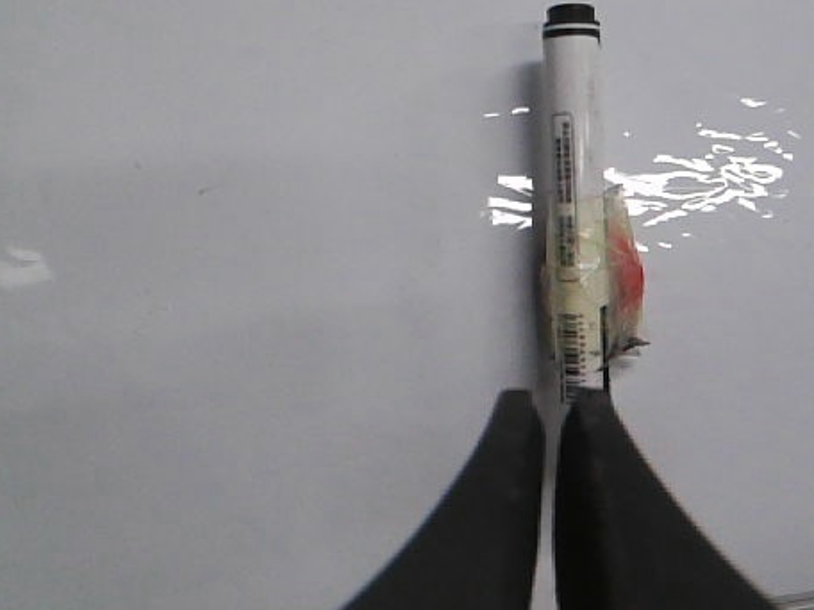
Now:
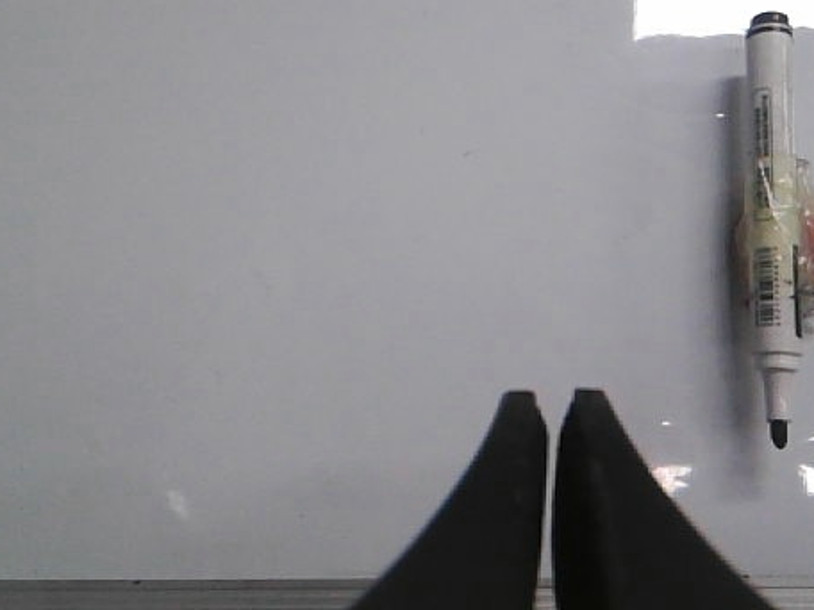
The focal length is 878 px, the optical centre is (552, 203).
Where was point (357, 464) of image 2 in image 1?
[123, 585]
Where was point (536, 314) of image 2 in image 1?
[314, 388]
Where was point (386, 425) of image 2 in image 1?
[149, 538]
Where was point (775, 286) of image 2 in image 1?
[581, 359]
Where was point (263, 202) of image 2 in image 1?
out of view
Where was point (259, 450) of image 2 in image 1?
[2, 586]
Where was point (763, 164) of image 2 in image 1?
[565, 212]
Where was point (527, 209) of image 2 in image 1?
[289, 261]
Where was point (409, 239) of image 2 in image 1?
[142, 316]
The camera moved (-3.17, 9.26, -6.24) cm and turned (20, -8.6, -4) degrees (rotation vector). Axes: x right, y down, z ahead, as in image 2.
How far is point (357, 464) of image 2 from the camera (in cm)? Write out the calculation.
In image 1: (123, 585)
Lens distortion: small
With the camera's turn undone = (123, 585) rotated by (-20, 8.6, 4) degrees = (155, 951)
Parallax in y = 951 - 464 = 487 px
Pixels from centre = 951 - 203 = 748 px
Depth = (focal length · move down - pixels from centre · move ahead) / parallax = (878 · 9.26 - 748 · (-6.24)) / 487 = (8130.28 - (-4667.52)) / 487 = 12797.8 / 487 = 26.3 cm
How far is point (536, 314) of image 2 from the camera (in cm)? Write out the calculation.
In image 1: (314, 388)
Lens distortion: small
With the camera's turn undone = (314, 388) rotated by (-20, 8.6, 4) degrees = (403, 721)
Parallax in y = 721 - 314 = 407 px
Pixels from centre = 721 - 203 = 518 px
Depth = (focal length · move down - pixels from centre · move ahead) / parallax = (878 · 9.26 - 518 · (-6.24)) / 407 = (8130.28 - (-3232.32)) / 407 = 11362.6 / 407 = 27.9 cm
